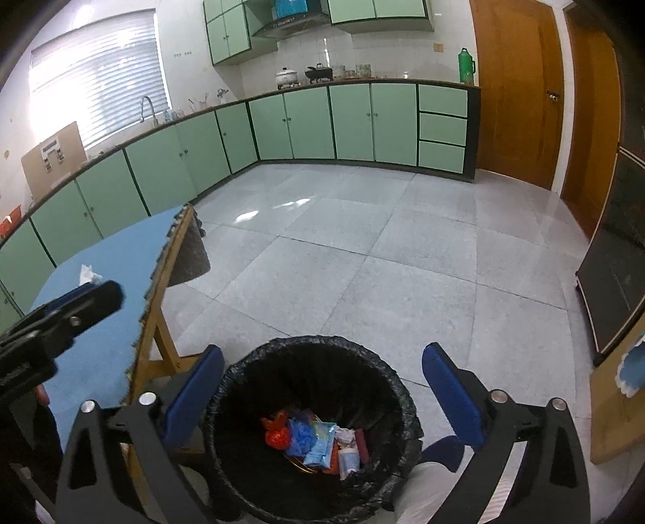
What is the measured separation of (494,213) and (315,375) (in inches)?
58.36

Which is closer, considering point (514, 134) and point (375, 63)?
point (514, 134)

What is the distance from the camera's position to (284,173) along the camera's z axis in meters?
2.110

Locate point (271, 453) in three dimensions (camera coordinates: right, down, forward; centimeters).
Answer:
(-11.6, 40.0, 43.6)

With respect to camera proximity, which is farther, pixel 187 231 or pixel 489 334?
pixel 489 334

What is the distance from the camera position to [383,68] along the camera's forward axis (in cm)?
170.3

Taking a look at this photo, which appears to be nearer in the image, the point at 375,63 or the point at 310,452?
the point at 310,452

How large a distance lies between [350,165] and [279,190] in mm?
718

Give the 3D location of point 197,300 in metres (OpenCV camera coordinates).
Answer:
(-0.558, 0.120, 0.997)

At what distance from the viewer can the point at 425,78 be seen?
1598 millimetres

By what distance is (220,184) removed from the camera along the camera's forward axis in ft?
7.042

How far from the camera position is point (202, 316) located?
3.034 feet

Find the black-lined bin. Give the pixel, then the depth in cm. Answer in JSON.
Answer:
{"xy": [242, 387], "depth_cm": 40.3}

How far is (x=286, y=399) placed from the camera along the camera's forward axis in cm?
47.6

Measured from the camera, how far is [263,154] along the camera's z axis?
2400mm

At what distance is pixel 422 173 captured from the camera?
1782mm

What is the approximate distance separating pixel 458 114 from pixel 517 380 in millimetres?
1716

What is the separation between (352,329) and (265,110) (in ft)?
7.428
